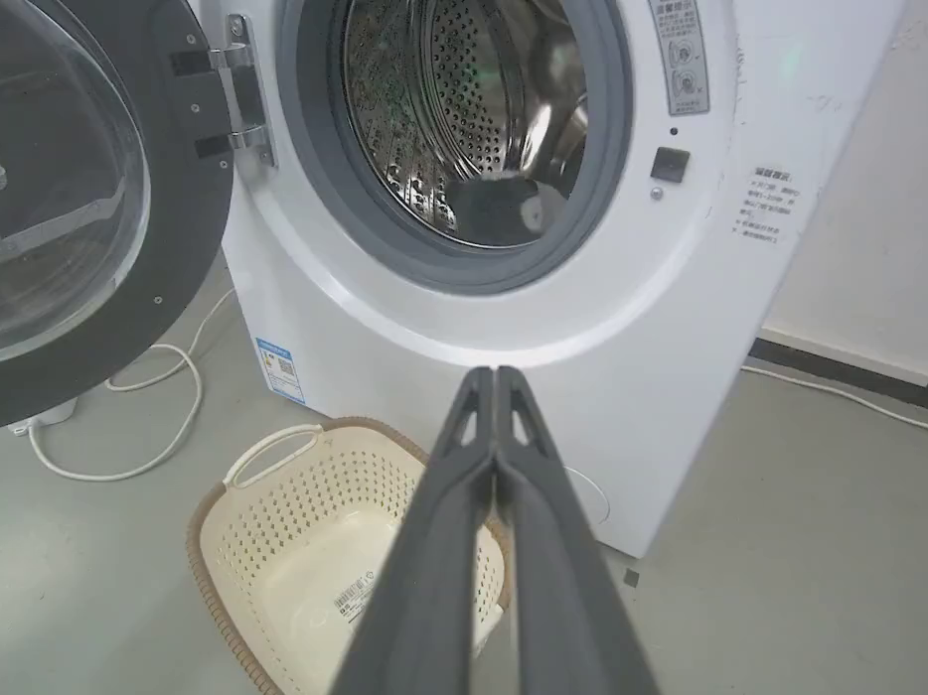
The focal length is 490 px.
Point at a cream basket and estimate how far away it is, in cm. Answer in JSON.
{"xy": [292, 527], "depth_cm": 59.4}
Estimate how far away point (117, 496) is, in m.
0.66
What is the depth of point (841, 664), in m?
0.52
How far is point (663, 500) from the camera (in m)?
0.51
